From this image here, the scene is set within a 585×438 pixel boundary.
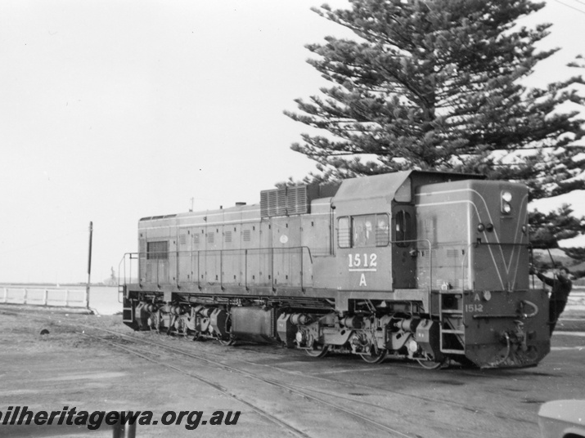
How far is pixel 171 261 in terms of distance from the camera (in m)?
20.2

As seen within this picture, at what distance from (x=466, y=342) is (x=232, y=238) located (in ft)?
26.0

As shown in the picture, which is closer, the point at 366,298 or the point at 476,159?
the point at 366,298

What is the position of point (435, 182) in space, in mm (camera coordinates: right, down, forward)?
(2807, -714, 13419)

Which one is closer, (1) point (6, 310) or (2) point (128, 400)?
(2) point (128, 400)

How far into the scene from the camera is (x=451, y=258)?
41.4ft

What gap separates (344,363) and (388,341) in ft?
4.13

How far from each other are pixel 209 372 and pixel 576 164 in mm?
17771

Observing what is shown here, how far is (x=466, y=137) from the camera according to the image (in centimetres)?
2374

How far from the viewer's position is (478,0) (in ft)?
75.7

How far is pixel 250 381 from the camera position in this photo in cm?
1130

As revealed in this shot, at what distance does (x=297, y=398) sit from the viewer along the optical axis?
959 centimetres

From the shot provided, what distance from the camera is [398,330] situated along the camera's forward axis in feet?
42.9

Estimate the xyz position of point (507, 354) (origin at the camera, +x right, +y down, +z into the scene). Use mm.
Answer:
(3767, 2370, 11975)

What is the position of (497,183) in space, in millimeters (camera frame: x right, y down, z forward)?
(3774, -657, 12624)

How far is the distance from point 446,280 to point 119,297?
13.3 meters

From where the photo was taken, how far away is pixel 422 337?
12134 mm

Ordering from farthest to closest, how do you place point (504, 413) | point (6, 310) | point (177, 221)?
point (6, 310), point (177, 221), point (504, 413)

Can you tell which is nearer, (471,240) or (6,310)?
(471,240)

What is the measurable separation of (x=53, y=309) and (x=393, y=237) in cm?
2855

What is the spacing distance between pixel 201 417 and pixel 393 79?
18.4m

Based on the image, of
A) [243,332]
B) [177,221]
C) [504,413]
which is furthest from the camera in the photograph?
[177,221]

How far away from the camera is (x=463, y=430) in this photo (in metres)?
7.61
